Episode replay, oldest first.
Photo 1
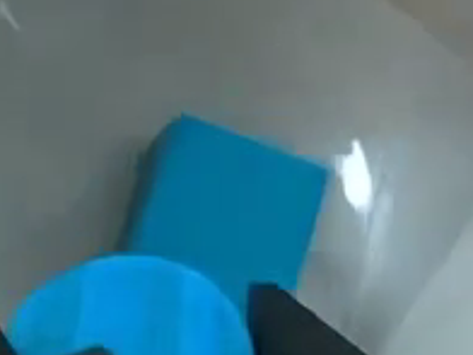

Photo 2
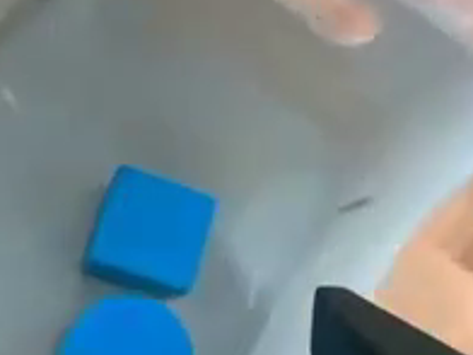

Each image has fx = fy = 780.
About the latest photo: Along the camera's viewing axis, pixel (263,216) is 26.0 cm out.
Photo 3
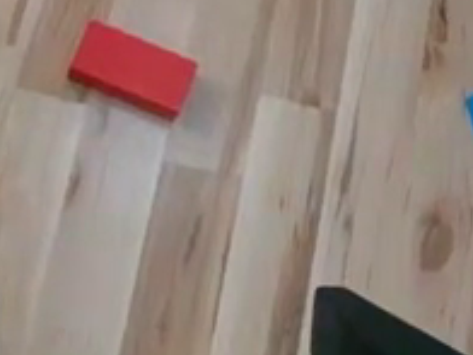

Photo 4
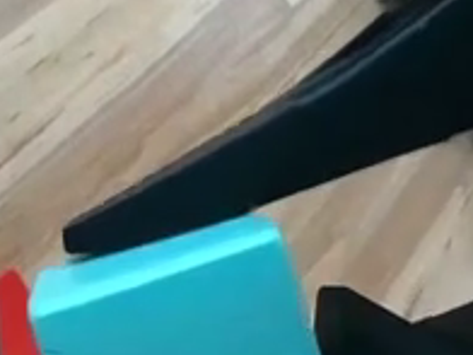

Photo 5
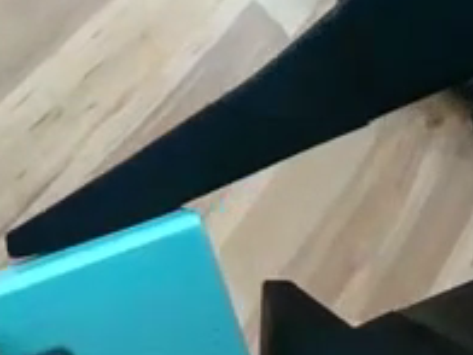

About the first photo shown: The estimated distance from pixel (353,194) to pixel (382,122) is 1.8 cm.
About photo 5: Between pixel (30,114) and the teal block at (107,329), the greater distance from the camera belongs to pixel (30,114).
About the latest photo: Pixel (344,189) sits 46.8 cm from the camera.
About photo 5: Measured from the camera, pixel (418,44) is 10.5 cm away.
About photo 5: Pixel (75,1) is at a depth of 41.2 cm.
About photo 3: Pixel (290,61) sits 43.3 cm from the camera.
